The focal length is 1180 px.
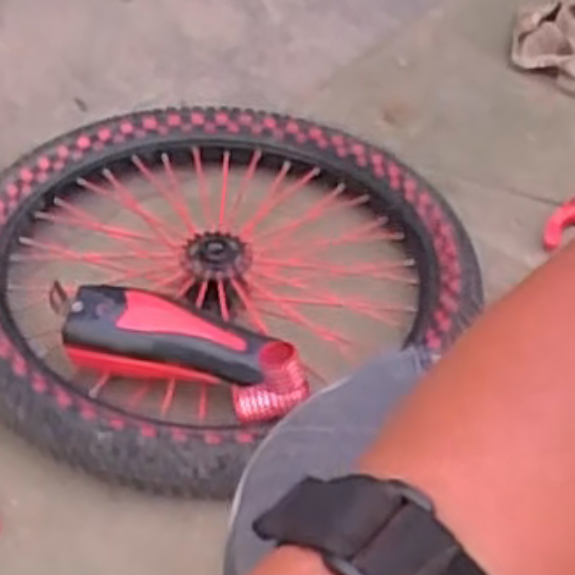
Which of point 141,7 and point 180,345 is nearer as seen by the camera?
point 180,345

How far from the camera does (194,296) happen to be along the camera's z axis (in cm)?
108.1

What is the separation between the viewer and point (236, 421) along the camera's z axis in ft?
3.217

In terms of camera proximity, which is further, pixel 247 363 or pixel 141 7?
pixel 141 7

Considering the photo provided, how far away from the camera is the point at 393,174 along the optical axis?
3.864 ft

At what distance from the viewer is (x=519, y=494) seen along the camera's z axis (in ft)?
0.892

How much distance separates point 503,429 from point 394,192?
901mm

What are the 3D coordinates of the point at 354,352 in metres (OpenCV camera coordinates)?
(0.058, 0.057, 1.036)

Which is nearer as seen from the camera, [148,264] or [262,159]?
[148,264]

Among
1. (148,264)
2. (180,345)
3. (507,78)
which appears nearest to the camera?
(180,345)

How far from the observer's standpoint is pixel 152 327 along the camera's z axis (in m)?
0.984

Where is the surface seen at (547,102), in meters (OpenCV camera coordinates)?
(0.297, -0.211, 1.348)

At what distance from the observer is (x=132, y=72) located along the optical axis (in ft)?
4.694

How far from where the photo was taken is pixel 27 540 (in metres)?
0.932

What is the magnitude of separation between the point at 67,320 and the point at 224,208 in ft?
1.060

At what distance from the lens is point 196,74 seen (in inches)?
56.16

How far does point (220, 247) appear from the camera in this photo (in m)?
1.105

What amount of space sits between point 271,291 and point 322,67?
42.9 centimetres

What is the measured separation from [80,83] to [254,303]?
0.483 meters

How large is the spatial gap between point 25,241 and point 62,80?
1.200ft

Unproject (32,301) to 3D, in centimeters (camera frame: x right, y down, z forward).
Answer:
(-23.3, 1.3, 107.5)

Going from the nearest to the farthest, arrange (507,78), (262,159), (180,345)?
1. (180,345)
2. (262,159)
3. (507,78)

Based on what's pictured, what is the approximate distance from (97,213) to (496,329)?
35.22 inches
